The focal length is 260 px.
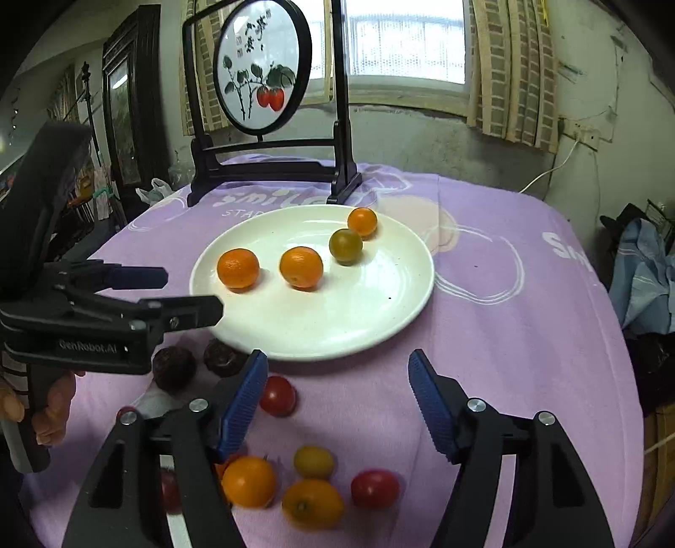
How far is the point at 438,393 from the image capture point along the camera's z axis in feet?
0.274

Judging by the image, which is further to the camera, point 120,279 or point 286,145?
point 286,145

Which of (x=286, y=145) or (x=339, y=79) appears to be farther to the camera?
(x=286, y=145)

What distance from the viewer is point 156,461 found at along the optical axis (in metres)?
0.055

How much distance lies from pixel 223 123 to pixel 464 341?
50.21 inches

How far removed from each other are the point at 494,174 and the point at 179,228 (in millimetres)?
1061

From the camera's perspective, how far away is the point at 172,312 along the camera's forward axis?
0.110m

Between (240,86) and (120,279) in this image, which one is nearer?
(120,279)

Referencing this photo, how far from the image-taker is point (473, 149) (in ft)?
2.625

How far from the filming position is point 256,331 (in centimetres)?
22.7

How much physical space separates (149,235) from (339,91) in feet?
1.406

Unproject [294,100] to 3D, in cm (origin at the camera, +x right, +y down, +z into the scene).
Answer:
(-6.8, -28.8, 32.2)

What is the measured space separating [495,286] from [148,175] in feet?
5.696

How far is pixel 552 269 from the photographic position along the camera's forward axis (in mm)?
266

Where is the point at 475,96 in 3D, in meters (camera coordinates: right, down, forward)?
(0.441, -0.614, 0.582)

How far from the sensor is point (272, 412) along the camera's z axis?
0.558ft

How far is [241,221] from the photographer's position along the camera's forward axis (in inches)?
15.41
